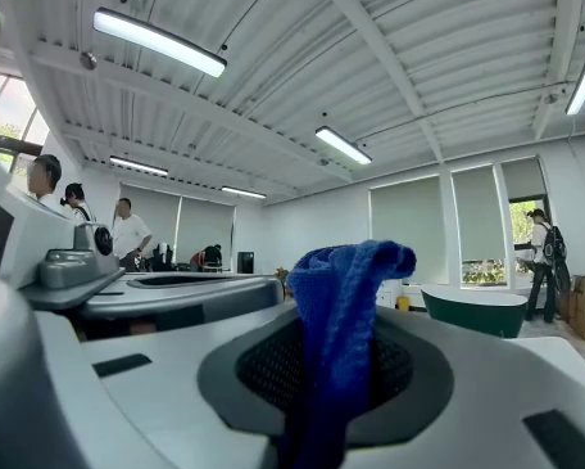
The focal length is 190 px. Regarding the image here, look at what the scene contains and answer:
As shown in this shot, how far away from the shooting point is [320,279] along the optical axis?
0.09 m

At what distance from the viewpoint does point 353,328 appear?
7.2 centimetres

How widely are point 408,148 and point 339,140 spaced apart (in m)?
1.51

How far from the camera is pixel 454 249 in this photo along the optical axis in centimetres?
266.6

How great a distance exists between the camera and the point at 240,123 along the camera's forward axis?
2.30 meters

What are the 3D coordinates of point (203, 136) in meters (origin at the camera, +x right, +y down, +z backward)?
(-1.494, -1.518, -2.870)

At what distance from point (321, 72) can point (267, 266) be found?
4.96 meters

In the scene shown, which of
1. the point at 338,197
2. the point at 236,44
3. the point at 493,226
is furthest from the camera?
the point at 338,197

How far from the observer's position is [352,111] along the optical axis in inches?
80.89

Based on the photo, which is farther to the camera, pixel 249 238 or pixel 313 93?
pixel 249 238

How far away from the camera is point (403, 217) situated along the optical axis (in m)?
3.39

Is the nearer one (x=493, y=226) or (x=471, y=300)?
(x=471, y=300)

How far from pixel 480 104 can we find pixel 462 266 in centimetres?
260.8

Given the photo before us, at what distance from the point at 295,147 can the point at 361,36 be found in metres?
1.90

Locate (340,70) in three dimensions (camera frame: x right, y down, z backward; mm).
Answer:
(413, -1606, -1475)

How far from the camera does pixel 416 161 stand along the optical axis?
2.92 metres

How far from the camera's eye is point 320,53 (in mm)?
1308

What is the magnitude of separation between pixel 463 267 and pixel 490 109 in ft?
8.44

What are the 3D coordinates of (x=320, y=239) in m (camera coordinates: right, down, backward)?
(0.651, 0.132, -4.647)

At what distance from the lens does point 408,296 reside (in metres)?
3.16

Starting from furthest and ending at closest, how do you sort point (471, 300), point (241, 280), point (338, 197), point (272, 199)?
1. point (272, 199)
2. point (338, 197)
3. point (471, 300)
4. point (241, 280)

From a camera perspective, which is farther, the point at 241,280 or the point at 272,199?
the point at 272,199

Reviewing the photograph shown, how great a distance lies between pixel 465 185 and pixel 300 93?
3144mm
